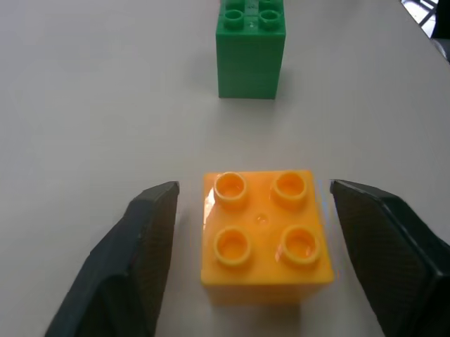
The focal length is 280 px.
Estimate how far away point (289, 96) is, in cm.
14.4
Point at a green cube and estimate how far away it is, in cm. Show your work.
Pixel: (250, 33)
Edges: (216, 49), (283, 49)
Apparent size = 283 - 216 = 67 px
Actual size ≈ 2.9 cm
Depth = focal length × actual size / apparent size = 280 × 2.9 / 67 = 12.1 cm
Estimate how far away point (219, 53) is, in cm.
12.3
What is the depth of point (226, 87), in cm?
13.9
